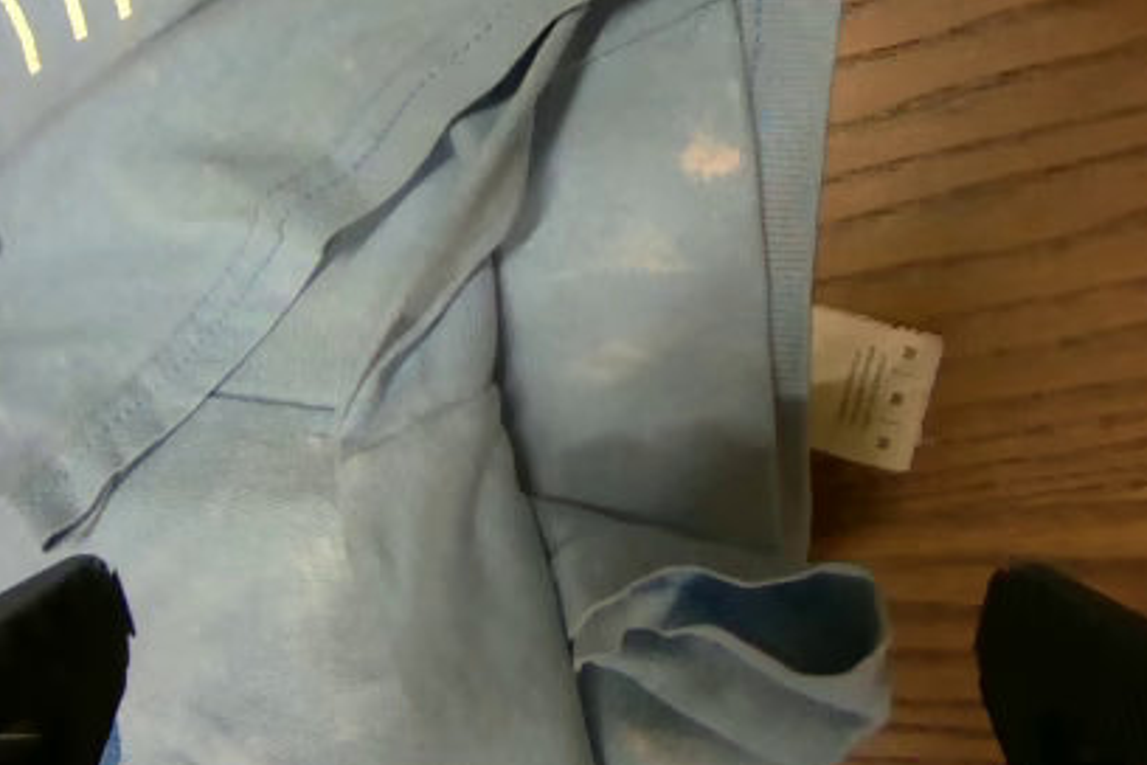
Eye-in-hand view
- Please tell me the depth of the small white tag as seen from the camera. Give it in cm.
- 16.9 cm
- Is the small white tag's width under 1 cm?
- no
